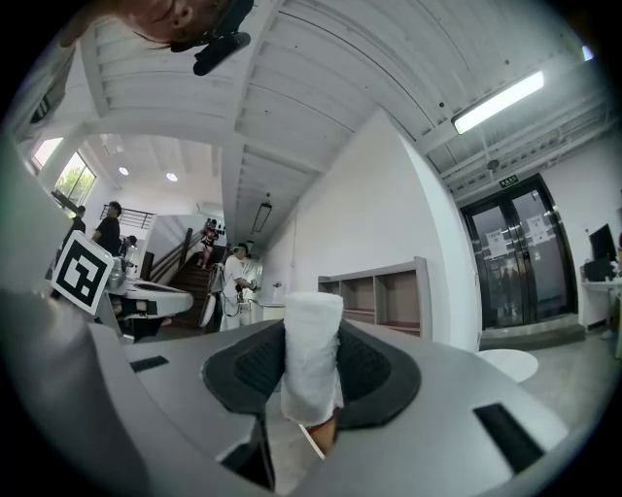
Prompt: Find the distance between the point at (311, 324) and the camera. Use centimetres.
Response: About 9.3 centimetres from the camera.

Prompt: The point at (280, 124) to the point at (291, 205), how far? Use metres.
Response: The distance is about 1.640 metres.

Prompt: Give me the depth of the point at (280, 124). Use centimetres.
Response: 136.4 centimetres from the camera.

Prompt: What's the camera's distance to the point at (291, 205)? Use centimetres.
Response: That's 291.5 centimetres.

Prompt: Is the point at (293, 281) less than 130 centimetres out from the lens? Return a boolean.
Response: false

